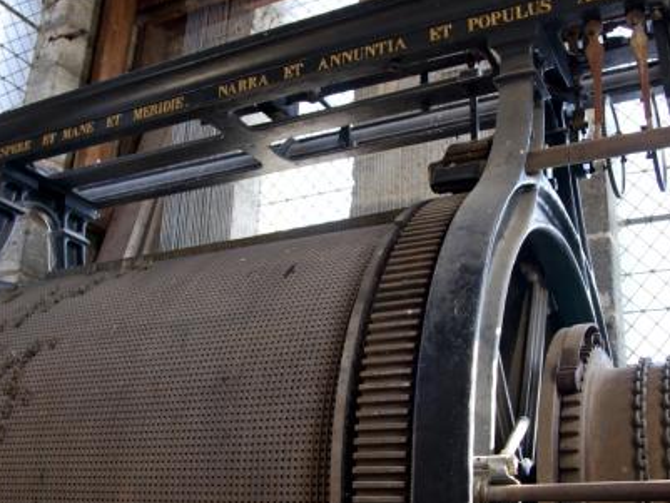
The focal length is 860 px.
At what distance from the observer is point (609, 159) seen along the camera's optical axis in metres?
2.33

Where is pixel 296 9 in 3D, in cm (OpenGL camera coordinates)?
(-33, 213, -769)

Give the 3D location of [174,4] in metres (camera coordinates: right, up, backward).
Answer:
(-1.40, 2.17, -7.71)

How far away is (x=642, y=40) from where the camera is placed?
2.23m

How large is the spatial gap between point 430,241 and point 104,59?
19.1 ft

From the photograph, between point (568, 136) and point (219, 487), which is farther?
point (568, 136)

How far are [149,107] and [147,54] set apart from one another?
4934mm

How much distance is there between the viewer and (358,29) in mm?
2572

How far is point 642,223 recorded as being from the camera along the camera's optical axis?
572 centimetres

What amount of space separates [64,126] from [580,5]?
74.3 inches

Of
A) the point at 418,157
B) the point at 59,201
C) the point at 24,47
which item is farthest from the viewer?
the point at 24,47

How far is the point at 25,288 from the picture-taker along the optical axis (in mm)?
2865

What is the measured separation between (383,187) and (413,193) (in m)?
0.25

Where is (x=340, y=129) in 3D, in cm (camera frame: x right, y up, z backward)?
(2, 44, -312)

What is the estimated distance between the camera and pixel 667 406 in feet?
6.00

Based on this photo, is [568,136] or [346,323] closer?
[346,323]

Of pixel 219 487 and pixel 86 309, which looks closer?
pixel 219 487

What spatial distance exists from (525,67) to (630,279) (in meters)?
3.66

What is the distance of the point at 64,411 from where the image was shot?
208 centimetres

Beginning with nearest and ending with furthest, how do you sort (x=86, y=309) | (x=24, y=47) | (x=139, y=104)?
(x=86, y=309), (x=139, y=104), (x=24, y=47)

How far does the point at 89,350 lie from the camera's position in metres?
2.20

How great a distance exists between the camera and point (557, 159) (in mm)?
2116

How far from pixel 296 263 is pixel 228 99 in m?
0.88
